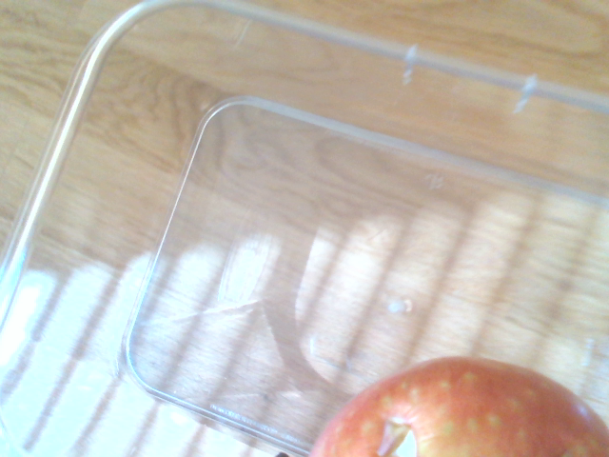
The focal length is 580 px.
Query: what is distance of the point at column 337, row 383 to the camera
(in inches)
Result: 11.9 in
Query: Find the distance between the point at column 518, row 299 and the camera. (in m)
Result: 0.291 m
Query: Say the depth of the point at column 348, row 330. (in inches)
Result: 11.9 in
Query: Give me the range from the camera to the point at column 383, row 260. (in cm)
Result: 30.4 cm
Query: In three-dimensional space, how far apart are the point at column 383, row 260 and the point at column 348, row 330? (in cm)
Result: 4.1 cm
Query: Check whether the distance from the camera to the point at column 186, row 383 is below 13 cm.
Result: no
